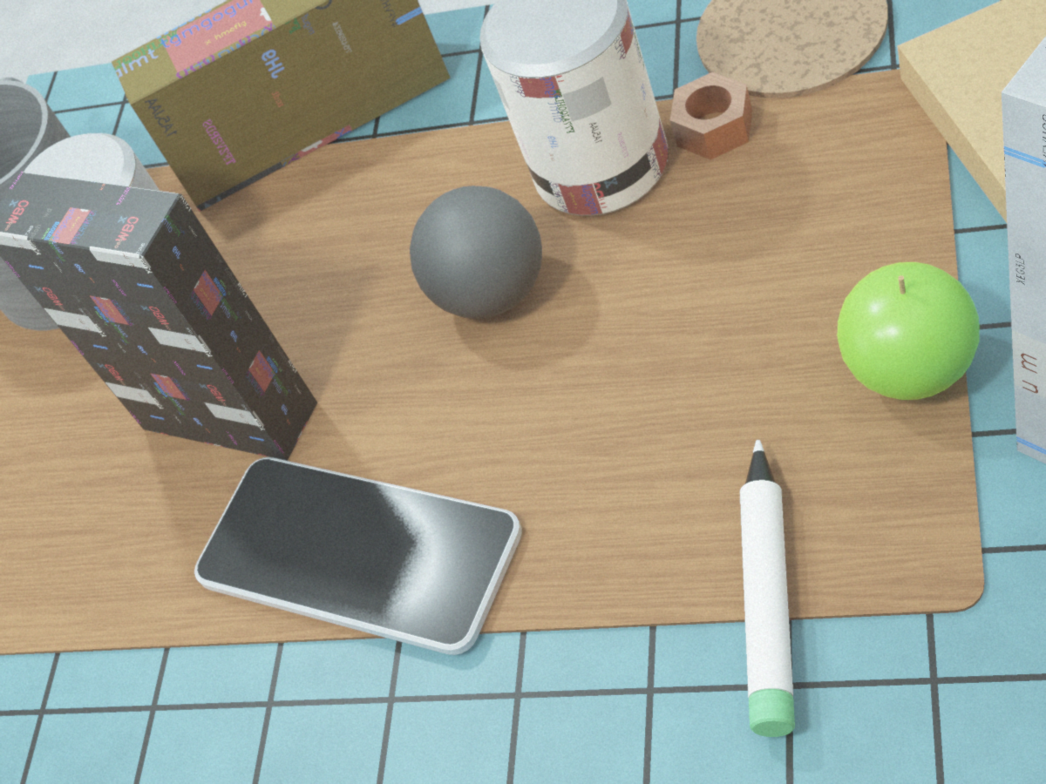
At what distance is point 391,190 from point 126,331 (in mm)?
205

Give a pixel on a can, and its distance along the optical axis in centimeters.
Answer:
(577, 100), 77.7 centimeters

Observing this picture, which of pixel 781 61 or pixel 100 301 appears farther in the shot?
pixel 781 61

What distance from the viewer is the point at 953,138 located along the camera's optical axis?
2.626 ft

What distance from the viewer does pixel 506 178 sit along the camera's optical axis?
2.893 feet

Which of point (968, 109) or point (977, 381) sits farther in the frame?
point (968, 109)

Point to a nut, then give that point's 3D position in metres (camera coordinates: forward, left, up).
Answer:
[707, 102], at (0.862, -0.099, 0.155)

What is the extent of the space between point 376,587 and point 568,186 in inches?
9.14

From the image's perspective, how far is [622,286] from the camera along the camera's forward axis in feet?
2.678

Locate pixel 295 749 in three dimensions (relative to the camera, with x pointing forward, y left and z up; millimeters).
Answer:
(718, 101, -159)

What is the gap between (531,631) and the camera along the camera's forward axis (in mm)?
720

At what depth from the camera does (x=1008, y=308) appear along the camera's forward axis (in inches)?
29.51

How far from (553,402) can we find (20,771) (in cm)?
30.4

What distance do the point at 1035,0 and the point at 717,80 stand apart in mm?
164

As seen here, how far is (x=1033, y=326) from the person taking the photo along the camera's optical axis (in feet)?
2.046

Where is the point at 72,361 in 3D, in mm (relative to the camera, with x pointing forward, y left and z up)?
(891, 249, 17)

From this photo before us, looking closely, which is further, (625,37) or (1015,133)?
(625,37)

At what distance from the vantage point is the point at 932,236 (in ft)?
2.566

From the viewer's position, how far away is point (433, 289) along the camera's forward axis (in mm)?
793
